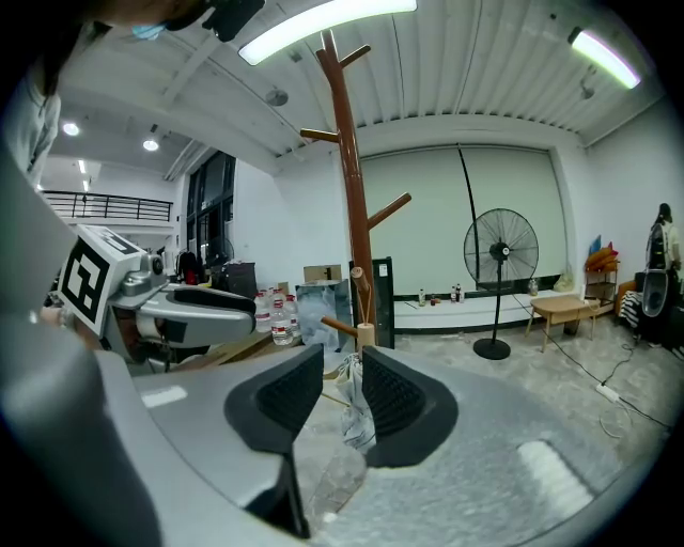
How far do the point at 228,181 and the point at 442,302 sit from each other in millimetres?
4929

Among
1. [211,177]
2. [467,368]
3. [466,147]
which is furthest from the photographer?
[211,177]

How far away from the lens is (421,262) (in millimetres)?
1927

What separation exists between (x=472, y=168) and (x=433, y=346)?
2.260 meters

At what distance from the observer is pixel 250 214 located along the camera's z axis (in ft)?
8.470

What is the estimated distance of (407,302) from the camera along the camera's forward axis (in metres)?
2.002

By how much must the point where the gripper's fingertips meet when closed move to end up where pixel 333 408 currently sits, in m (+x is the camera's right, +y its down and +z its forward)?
(-0.049, 0.909, 0.793)

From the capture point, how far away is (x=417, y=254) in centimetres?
193.8

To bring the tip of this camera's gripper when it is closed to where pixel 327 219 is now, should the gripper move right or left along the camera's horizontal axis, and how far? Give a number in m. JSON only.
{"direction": "left", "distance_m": 0.187}

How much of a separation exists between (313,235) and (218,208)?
9.962ft

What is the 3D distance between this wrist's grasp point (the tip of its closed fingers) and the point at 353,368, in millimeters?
170

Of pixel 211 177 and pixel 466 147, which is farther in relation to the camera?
pixel 211 177

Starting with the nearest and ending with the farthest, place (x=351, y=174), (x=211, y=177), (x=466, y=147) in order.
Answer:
(x=351, y=174)
(x=466, y=147)
(x=211, y=177)

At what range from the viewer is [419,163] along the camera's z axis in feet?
5.880

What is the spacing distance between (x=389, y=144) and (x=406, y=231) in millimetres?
1167

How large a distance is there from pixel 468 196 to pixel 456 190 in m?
0.166

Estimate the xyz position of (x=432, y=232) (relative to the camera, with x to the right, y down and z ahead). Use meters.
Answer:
(1.128, -0.449, 1.845)

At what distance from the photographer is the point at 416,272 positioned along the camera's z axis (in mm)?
1962

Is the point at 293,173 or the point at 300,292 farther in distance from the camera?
the point at 293,173

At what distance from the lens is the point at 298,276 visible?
2328mm

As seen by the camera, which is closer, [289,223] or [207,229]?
[289,223]

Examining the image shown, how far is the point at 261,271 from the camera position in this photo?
8.505ft

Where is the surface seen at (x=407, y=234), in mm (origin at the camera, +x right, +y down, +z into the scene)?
(837, -431, 1956)

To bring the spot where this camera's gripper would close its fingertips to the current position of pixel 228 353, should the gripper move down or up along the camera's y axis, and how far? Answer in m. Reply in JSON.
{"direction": "down", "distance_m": 0.800}

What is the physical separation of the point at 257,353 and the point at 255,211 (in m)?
2.239

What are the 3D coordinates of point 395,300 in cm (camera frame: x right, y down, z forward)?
(72.2, 43.7, 208.2)

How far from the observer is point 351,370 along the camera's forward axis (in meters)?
0.235
